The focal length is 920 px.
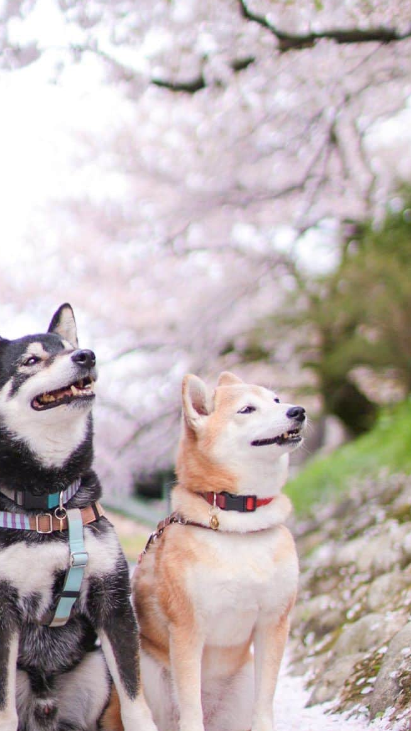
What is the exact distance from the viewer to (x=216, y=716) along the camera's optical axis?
3.54 m

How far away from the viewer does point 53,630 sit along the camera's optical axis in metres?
3.33

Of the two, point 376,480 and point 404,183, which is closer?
point 376,480

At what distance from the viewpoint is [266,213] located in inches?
530

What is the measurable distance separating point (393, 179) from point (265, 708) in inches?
450

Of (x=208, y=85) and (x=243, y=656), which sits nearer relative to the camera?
(x=243, y=656)

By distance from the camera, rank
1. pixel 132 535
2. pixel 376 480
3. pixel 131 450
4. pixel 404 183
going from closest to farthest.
pixel 376 480 → pixel 404 183 → pixel 131 450 → pixel 132 535

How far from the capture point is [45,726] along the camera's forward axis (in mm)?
3395

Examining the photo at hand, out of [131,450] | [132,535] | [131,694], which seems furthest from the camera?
[132,535]

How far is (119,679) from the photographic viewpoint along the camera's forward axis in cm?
326

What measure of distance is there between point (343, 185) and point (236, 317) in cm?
250

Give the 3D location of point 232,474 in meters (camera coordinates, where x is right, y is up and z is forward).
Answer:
(0.10, -0.41, 3.45)

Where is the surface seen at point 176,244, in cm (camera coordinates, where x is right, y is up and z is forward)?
(-43, 175, 1339)

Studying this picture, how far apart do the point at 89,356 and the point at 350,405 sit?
1075 centimetres

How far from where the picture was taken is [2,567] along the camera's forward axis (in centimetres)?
319

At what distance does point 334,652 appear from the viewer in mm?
4863

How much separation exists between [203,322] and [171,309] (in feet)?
2.27

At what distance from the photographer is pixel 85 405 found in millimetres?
3336

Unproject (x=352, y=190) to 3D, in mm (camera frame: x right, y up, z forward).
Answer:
(2195, 2615, 14053)

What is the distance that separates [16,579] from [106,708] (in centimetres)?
74

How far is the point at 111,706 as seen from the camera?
353 centimetres

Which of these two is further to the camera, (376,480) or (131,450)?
(131,450)

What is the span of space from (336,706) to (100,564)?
4.76ft
